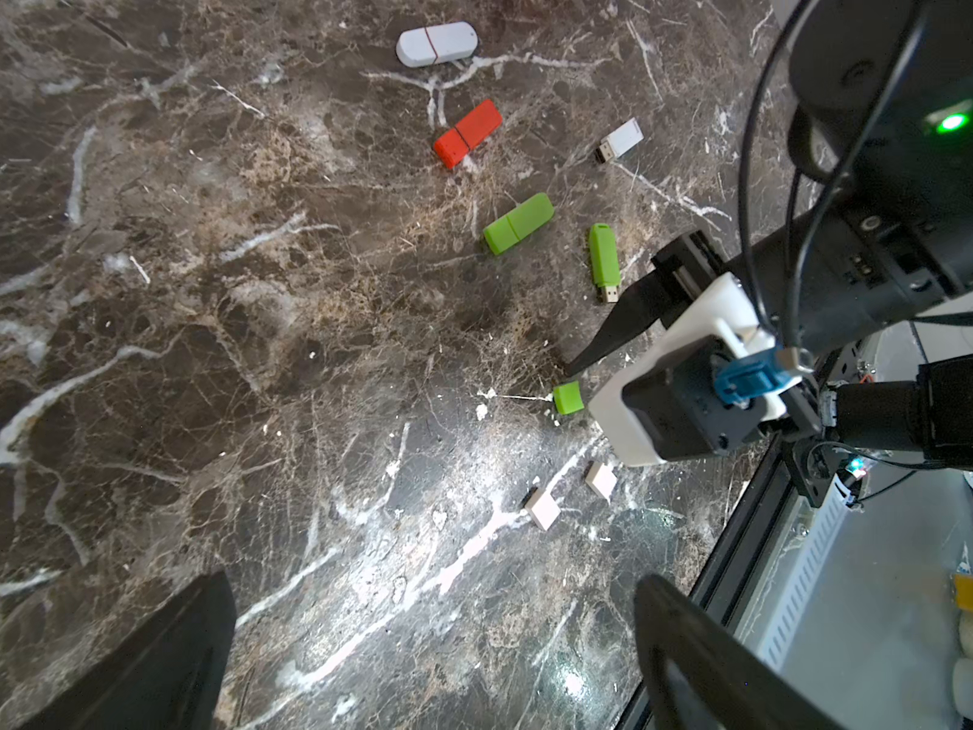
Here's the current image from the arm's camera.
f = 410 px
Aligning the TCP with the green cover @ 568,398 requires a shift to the right.
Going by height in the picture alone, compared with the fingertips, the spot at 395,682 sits lower.
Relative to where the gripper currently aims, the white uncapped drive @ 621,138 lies 6.0 inches to the right and 3.6 inches up.
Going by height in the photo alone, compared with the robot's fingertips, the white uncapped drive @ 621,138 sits higher.
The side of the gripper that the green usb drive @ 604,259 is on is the right.
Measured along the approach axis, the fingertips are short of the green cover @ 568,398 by 6.7 inches.
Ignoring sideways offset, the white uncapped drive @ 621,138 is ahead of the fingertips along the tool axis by 11.9 inches.
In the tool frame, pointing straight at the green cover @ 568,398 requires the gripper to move down.
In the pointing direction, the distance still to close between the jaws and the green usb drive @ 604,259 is 9.3 inches.
